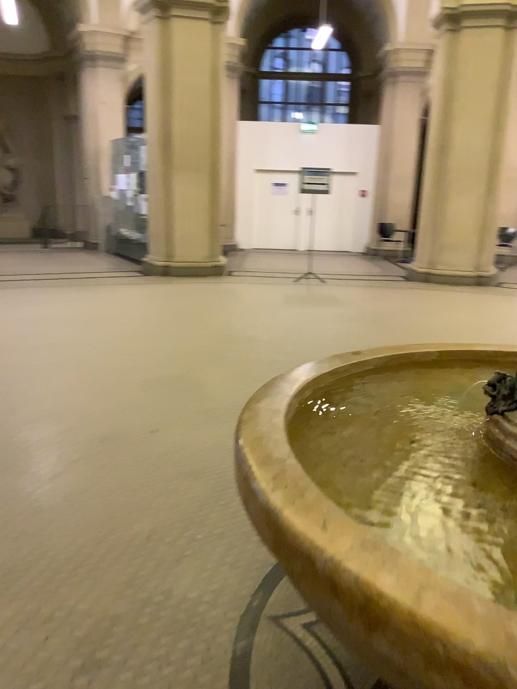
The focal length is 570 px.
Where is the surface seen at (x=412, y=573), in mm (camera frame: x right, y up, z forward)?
(251, -384, 930)

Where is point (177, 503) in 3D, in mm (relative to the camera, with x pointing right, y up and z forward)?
(-362, -756, 2605)

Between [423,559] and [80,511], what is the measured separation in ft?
5.80

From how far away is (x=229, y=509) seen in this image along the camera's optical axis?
8.45 ft

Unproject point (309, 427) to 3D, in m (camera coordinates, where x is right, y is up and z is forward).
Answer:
(0.16, -0.28, 1.77)

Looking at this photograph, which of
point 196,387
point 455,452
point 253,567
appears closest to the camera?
point 455,452

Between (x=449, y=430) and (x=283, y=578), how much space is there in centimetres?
83

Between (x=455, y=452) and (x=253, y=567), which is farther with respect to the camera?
(x=253, y=567)

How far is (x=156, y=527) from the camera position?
241 centimetres

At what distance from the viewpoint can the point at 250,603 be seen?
197 centimetres

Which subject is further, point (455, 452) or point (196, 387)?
point (196, 387)

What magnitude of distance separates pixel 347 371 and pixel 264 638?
36.5 inches

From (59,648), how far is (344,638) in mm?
1204

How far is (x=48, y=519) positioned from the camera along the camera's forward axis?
244cm

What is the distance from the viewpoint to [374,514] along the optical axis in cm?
137

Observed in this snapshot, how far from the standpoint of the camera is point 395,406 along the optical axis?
1.98 metres

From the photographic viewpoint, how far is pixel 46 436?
3.26 m

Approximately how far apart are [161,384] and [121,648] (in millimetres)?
2464

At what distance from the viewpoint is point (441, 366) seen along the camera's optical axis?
7.59 feet

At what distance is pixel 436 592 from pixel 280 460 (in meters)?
0.49

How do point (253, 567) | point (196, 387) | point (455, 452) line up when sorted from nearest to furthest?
1. point (455, 452)
2. point (253, 567)
3. point (196, 387)

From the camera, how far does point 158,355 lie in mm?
4785
